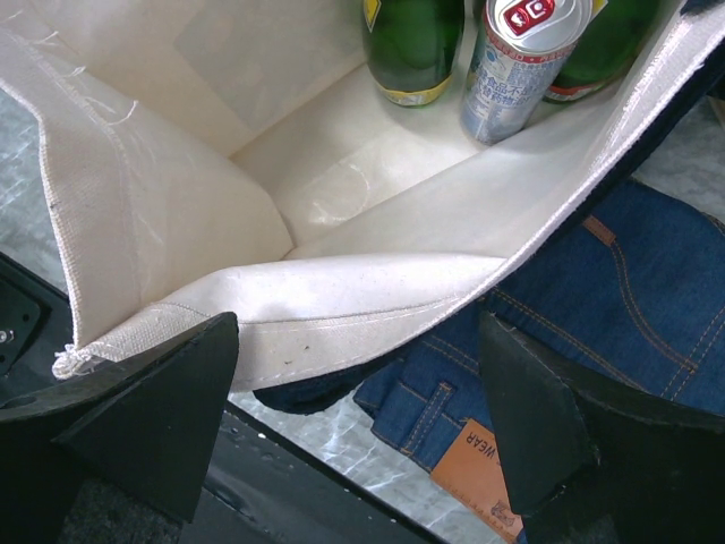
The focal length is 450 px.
the jeans at (595, 306) camera distance (cm): 31.0
camera depth of the can at (515, 57) (cm): 22.7
estimated depth of point (172, 470) (cm): 10.2
point (384, 411) camera distance (cm): 31.5
3D dist the jeans at (595, 306) to the can at (515, 57) (cm): 17.8
Distance (point (49, 167), point (625, 364)) (cm): 33.7
camera range to point (650, 307) (cm): 30.6
point (68, 432) distance from viewpoint (cm): 6.8
